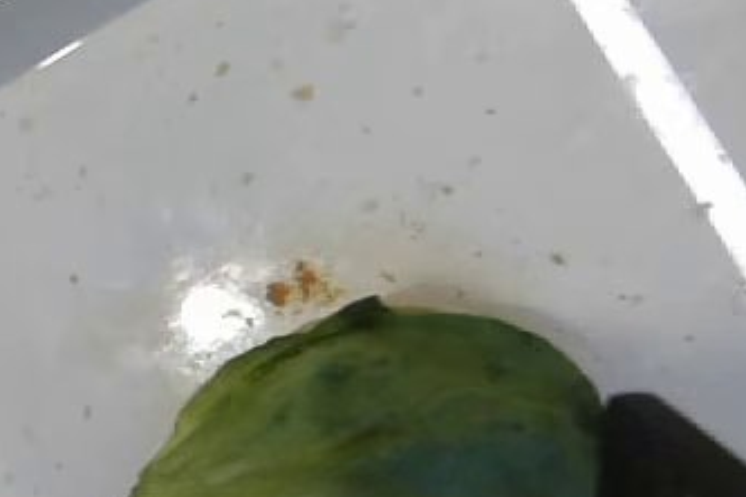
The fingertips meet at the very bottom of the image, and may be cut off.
The cabbage located at (373, 486) sideways from the fingers: how far, in millimeters? A rough figure will do.

19 millimeters to the right to line up with the cabbage located at (373, 486).

How far does the TCP still need to travel forward to reach the level of the cabbage located at (373, 486), in millimeters? A rough figure will do.

65 millimeters forward.

To aim at the cabbage located at (373, 486), must I shift up or down in what my camera sees?

Down from the camera's view.

